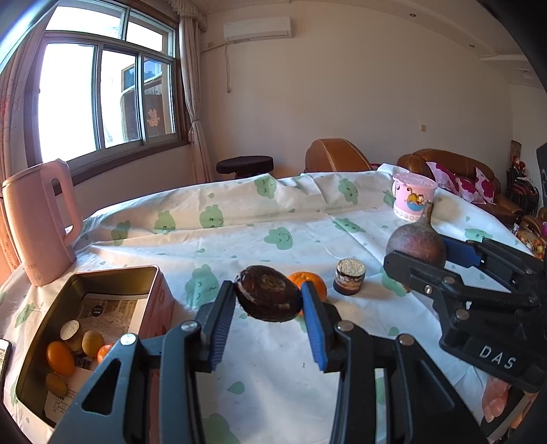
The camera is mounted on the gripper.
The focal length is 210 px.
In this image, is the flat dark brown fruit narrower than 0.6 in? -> no
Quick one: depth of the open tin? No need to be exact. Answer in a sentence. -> From the lens, the open tin is about 8 in away.
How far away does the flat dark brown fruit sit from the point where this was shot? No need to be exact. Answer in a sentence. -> The flat dark brown fruit appears at a camera distance of 4 in.
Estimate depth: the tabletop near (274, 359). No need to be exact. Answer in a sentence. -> Relative to the camera, the tabletop sits at a depth of 6 in.
